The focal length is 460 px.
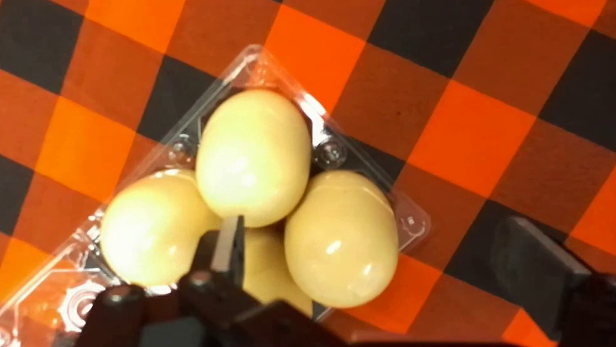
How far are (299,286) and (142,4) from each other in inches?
5.58

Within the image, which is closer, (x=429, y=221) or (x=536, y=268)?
(x=536, y=268)

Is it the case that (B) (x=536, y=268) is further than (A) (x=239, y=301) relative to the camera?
Yes

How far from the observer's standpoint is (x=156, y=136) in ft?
0.70

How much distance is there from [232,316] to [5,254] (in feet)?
0.64

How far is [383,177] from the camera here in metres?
0.21

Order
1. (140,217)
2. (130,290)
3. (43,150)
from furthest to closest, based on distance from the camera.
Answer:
(43,150)
(140,217)
(130,290)

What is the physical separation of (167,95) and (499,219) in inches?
6.41

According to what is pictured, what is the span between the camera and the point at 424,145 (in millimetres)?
208

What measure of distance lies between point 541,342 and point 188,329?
0.609ft

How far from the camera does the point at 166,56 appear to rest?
20.6 cm

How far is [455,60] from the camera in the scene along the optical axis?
0.20 metres

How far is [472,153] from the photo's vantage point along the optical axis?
208 millimetres

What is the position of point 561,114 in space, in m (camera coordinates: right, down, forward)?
(0.108, -0.025, 0.203)

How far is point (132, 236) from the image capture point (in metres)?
0.16

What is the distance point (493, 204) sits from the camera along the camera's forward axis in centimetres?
21.2

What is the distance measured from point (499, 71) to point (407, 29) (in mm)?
43

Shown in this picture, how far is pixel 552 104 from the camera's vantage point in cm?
20.2

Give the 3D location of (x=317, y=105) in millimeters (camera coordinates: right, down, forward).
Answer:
(4, -31, 207)

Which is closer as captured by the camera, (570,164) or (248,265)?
(248,265)

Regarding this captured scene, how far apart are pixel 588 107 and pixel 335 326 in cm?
15.0

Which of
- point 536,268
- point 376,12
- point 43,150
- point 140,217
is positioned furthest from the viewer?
point 43,150

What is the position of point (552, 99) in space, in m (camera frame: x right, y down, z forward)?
(0.104, -0.031, 0.202)
